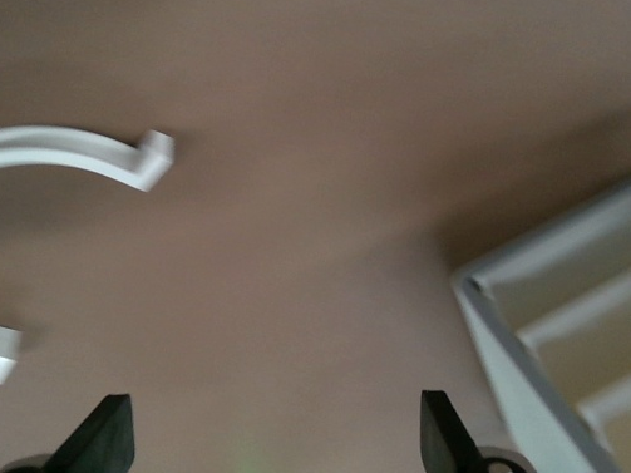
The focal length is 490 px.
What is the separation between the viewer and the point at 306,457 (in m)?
0.544

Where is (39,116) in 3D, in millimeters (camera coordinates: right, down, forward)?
(-141, -62, 243)

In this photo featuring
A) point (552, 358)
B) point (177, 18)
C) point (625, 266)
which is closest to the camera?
point (177, 18)

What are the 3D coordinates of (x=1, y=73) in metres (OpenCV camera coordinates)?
(-0.150, -0.078, 0.226)

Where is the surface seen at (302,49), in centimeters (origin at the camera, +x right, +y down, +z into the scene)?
(-0.7, -10.3, 26.4)

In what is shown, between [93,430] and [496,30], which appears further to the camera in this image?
[496,30]

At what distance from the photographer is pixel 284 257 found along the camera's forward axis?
35.3cm

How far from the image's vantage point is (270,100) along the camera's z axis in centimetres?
27.6

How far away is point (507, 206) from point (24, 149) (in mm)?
338

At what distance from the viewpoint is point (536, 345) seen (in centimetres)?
35.8

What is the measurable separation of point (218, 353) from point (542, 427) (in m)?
0.257

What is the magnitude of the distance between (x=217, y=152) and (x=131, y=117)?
0.171 feet

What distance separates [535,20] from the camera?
0.973ft

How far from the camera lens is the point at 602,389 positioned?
1.025 feet

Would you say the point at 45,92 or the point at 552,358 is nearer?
the point at 45,92

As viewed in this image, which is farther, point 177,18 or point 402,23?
point 402,23

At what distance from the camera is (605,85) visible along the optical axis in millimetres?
347

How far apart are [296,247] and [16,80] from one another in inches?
7.75

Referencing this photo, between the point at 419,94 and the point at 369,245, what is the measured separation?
0.393ft

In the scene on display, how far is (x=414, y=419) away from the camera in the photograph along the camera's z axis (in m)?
0.568

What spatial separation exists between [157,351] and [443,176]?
0.825ft

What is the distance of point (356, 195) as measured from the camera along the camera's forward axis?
338 millimetres

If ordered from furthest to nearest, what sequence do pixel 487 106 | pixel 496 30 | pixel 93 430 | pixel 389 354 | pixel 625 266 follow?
pixel 389 354, pixel 625 266, pixel 487 106, pixel 496 30, pixel 93 430
